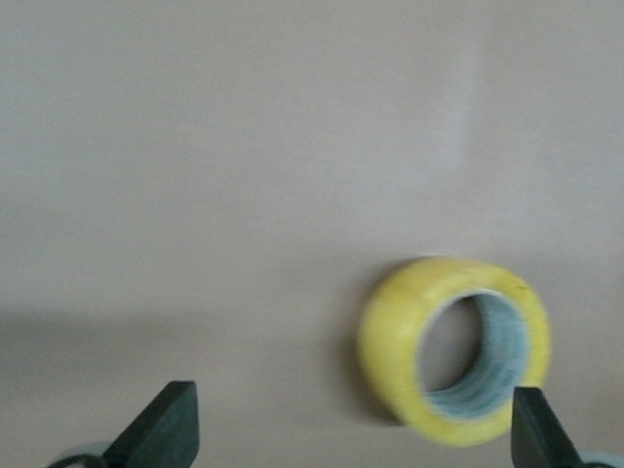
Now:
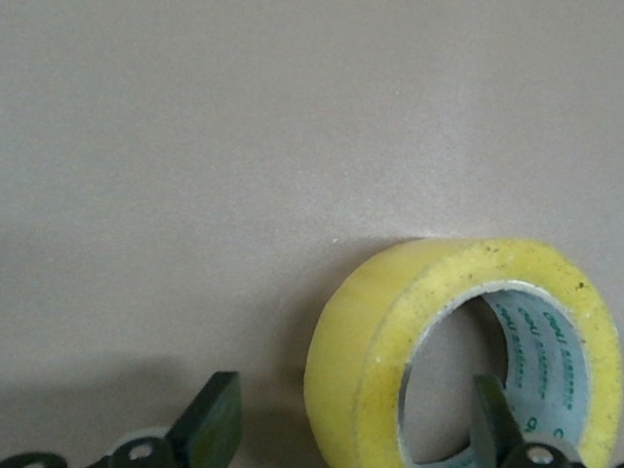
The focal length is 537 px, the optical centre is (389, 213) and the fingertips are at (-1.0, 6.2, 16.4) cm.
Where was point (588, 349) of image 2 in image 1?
[528, 324]
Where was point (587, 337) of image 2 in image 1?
[527, 317]
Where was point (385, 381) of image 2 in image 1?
[405, 349]
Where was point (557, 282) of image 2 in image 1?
[508, 287]
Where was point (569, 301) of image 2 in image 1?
[515, 298]
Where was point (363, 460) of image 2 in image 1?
[394, 389]
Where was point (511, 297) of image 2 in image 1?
[480, 296]
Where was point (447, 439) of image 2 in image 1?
[446, 377]
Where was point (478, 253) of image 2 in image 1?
[458, 275]
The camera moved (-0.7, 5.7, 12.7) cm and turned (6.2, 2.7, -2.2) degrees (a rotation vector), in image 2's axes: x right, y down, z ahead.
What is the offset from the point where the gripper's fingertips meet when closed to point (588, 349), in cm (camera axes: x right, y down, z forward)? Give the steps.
Same point in image 1: (528, 324)
Lens distortion: small
Without the rotation = (528, 324) rotated by (-6.2, -2.7, 2.2) degrees = (499, 390)
Shift in x = 499 - 588 = -89 px
Pixels from centre = 499 - 389 = 110 px
Depth = (focal length * move right - pixels from centre * move ahead) / shift = (537 * (-0.7) - 110 * 12.7) / (-89) = (-375.9 - 1397) / (-89) = -1772.9 / (-89) = 19.9 cm
Right of the camera = (x - centre x) * depth / focal length = (588 - 389) * 19.9 / 537 = 7.4 cm
Down from the camera = (y - centre y) * depth / focal length = (349 - 213) * 19.9 / 537 = 5.0 cm
Offset = (right, down, depth) - fingertips = (7.4, 5.0, 19.9) - (-1.0, 6.2, 16.4) = (8.4, -1.2, 3.5) cm
Between the fingers? no
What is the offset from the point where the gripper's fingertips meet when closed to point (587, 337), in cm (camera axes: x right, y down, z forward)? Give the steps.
Same point in image 1: (527, 317)
Lens distortion: small
Without the rotation = (527, 317) rotated by (-6.2, -2.7, 2.2) degrees = (498, 382)
Shift in x = 498 - 587 = -89 px
Pixels from centre = 498 - 389 = 109 px
Depth = (focal length * move right - pixels from centre * move ahead) / shift = (537 * (-0.7) - 109 * 12.7) / (-89) = (-375.9 - 1384.3) / (-89) = -1760.2 / (-89) = 19.8 cm
Right of the camera = (x - centre x) * depth / focal length = (587 - 389) * 19.8 / 537 = 7.3 cm
Down from the camera = (y - centre y) * depth / focal length = (337 - 213) * 19.8 / 537 = 4.6 cm
Offset = (right, down, depth) - fingertips = (7.3, 4.6, 19.8) - (-1.0, 6.2, 16.4) = (8.3, -1.6, 3.4) cm
Between the fingers? no
